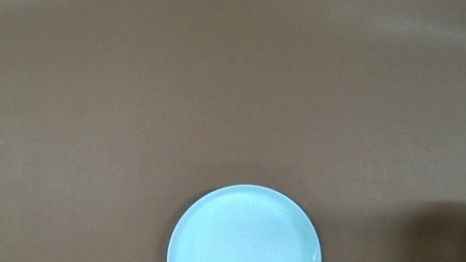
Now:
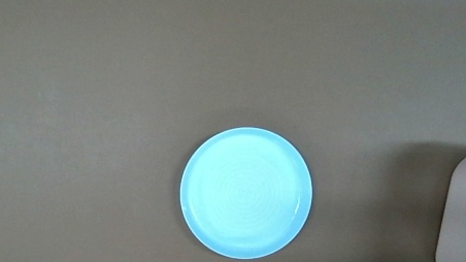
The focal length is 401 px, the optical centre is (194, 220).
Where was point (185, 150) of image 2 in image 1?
[172, 208]
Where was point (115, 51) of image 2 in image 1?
[93, 94]
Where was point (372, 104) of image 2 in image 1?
[387, 158]
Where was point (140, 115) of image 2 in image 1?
[121, 167]
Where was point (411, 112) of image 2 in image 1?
[431, 168]
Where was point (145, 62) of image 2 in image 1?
[128, 107]
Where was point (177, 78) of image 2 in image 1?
[165, 126]
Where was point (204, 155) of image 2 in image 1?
[195, 215]
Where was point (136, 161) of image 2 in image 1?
[115, 221]
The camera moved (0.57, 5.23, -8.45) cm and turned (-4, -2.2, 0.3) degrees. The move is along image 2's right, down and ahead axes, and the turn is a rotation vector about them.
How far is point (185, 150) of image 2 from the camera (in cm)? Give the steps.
In image 1: (172, 208)
Lens distortion: small
Corrected for the turn = (172, 208) rotated by (4, 2.2, -0.3) degrees = (187, 180)
Disparity in y = 180 − 150 = 30 px
Pixels from centre = 180 − 220 = -40 px
Depth = (focal length × move down − pixels from centre × move ahead) ÷ disparity = (401 × 5.23 − (-40) × (-8.45)) ÷ 30 = (2097.23 − 338) ÷ 30 = 1759.23 ÷ 30 = 58.6 cm
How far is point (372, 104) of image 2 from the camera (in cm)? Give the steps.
In image 1: (387, 158)
Lens distortion: small
Corrected for the turn = (387, 158) rotated by (4, 2.2, -0.3) degrees = (409, 126)
Disparity in x = 409 − 372 = 37 px
Pixels from centre = 409 − 194 = 215 px
Depth = (focal length × move right − pixels from centre × move ahead) ÷ disparity = (401 × 0.57 − 215 × (-8.45)) ÷ 37 = (228.57 − (-1816.75)) ÷ 37 = 2045.32 ÷ 37 = 55.3 cm
